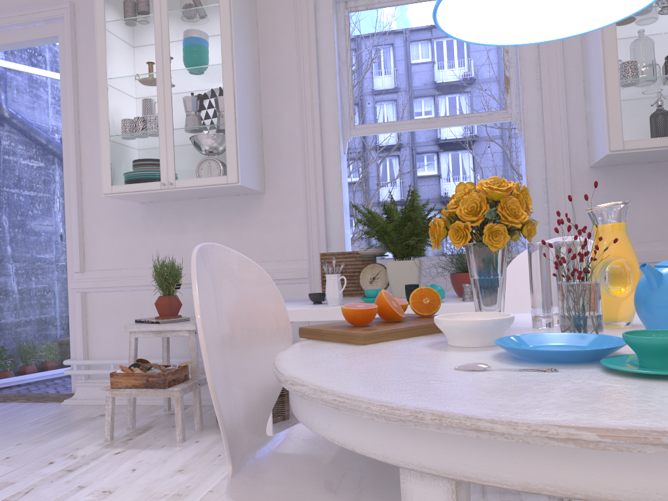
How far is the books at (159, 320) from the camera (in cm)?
306.9
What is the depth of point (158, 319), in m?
3.066
